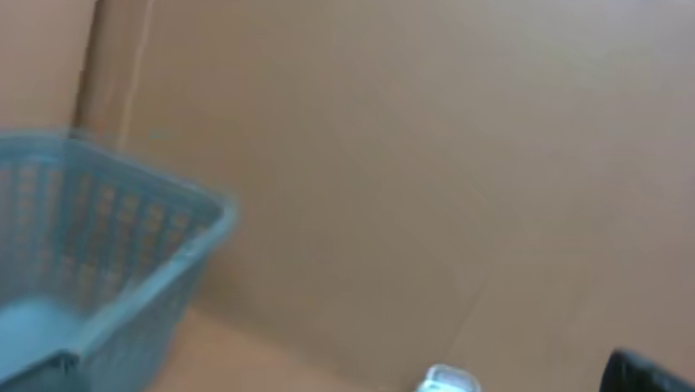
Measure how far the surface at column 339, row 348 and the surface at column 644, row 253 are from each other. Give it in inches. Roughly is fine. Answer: Roughly 19 in.
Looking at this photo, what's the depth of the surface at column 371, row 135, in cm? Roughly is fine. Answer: 71 cm.
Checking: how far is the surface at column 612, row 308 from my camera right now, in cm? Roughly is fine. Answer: Approximately 70 cm.
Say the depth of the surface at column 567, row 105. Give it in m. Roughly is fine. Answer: Somewhere near 0.66 m.
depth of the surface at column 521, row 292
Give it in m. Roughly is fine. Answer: It's roughly 0.72 m from the lens.
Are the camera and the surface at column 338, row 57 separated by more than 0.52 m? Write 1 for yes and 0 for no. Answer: 1
